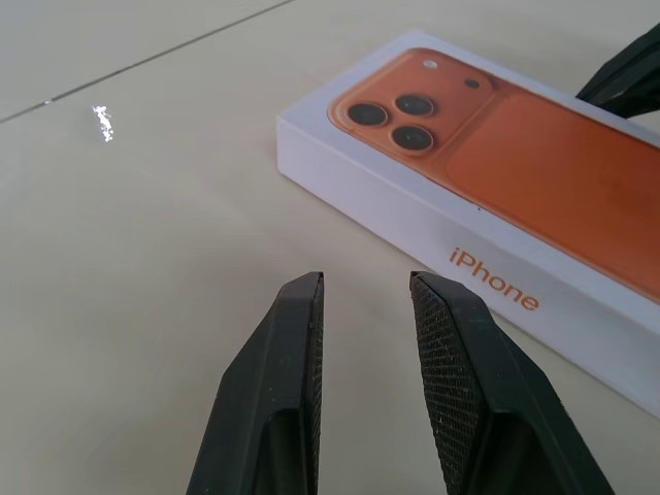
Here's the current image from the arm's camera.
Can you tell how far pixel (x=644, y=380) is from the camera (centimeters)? Depth: 12.4 cm.
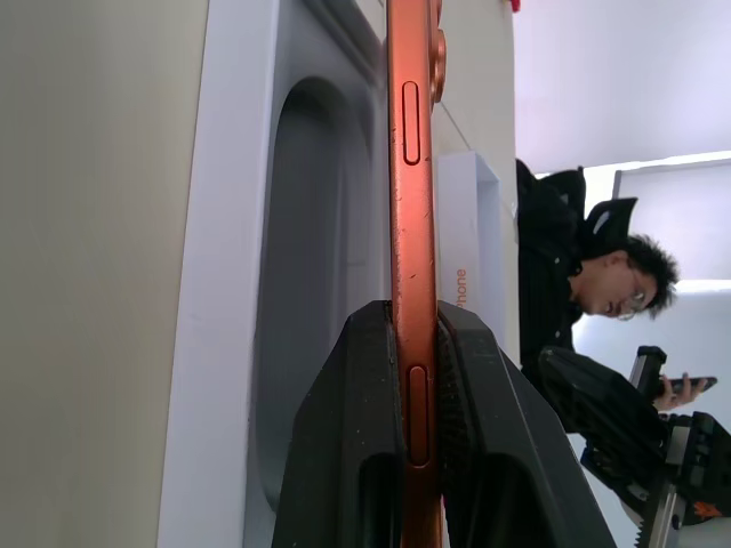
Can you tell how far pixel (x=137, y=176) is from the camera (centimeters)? Depth: 9.8 cm.
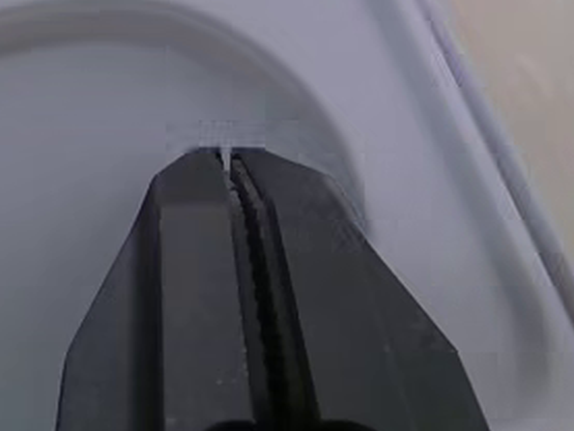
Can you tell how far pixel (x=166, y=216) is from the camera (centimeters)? Depth: 7.5 cm.
